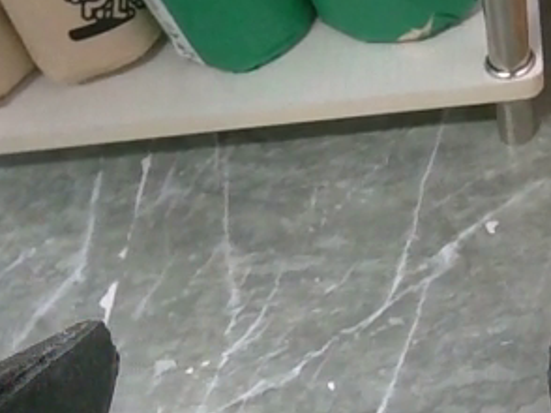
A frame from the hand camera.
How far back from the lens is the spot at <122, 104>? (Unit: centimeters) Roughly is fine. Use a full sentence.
The range from the camera to the spot at <122, 104> is 54 cm.
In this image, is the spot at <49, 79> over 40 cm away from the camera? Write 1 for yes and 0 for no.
1
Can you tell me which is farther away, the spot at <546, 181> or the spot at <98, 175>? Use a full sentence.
Given the spot at <546, 181> and the spot at <98, 175>, the farther one from the lens is the spot at <98, 175>.
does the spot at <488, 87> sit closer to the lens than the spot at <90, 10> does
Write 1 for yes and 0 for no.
1
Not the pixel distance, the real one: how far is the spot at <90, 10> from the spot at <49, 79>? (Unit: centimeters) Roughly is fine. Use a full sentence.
The segment joining the spot at <90, 10> and the spot at <49, 79> has a length of 9 cm.
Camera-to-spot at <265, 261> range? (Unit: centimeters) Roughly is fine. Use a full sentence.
Seen from the camera, the spot at <265, 261> lies at a depth of 49 cm.
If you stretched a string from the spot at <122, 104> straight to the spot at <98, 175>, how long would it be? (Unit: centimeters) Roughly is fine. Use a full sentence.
Going straight from the spot at <122, 104> to the spot at <98, 175> covers 8 cm.
